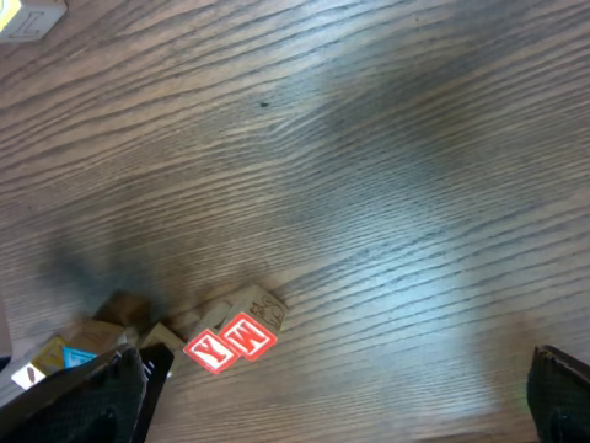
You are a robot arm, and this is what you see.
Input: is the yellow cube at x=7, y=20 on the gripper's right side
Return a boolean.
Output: false
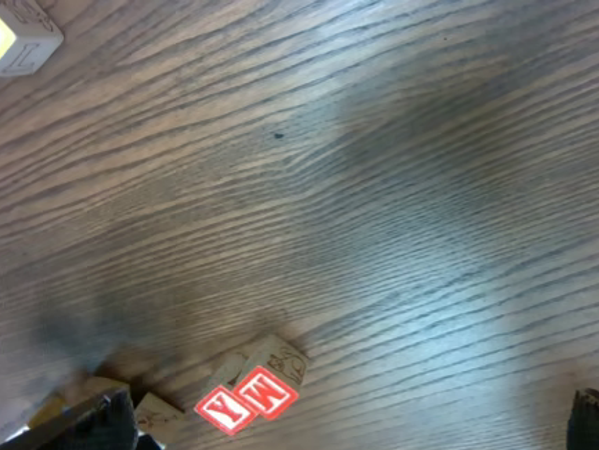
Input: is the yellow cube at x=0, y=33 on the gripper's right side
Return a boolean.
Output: false
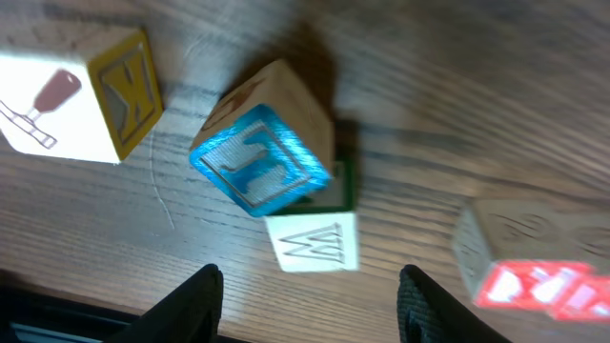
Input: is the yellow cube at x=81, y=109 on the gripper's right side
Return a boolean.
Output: false
